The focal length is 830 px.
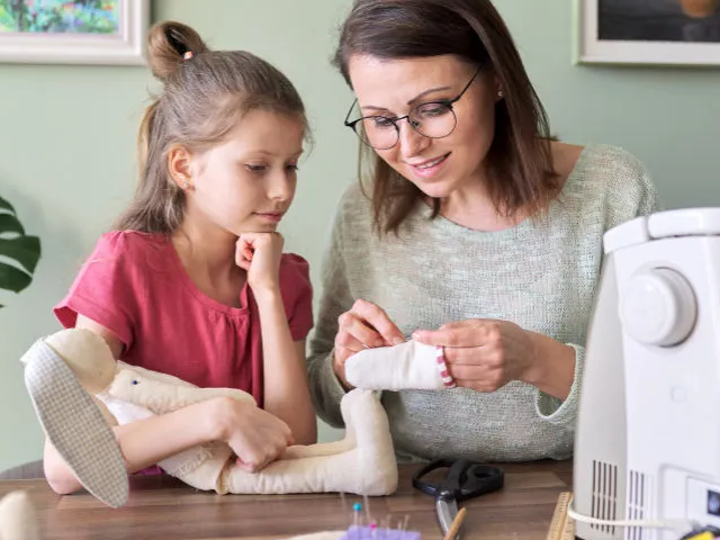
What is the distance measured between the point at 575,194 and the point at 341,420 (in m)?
0.53

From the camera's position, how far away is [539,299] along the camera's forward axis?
132 centimetres

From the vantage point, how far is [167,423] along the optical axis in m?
1.02

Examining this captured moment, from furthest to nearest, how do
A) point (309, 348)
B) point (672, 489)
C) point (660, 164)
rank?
point (660, 164) → point (309, 348) → point (672, 489)

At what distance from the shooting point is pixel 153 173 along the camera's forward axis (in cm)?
134

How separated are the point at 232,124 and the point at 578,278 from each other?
60 centimetres

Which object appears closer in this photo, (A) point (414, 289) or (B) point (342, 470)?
(B) point (342, 470)

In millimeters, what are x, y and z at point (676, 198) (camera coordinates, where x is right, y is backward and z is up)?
(682, -1798, 154)

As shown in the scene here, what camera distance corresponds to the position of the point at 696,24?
5.69 ft

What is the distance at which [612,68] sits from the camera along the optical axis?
176 centimetres

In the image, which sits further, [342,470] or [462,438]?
[462,438]

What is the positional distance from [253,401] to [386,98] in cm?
46

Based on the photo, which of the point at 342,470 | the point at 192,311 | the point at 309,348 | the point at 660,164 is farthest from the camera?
the point at 660,164

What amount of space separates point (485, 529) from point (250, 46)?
114 centimetres

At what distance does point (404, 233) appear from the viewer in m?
1.42

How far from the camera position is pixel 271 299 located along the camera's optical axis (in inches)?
50.6

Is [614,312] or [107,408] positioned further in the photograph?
[107,408]

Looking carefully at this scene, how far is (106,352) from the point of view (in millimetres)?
886

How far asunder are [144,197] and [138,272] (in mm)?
170

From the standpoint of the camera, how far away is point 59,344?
0.84 metres

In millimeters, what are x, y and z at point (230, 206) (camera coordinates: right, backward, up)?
(-197, -1260, 97)

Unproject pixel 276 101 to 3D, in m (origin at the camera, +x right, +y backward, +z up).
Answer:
(-0.13, -1.26, 0.26)

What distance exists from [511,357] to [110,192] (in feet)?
3.20
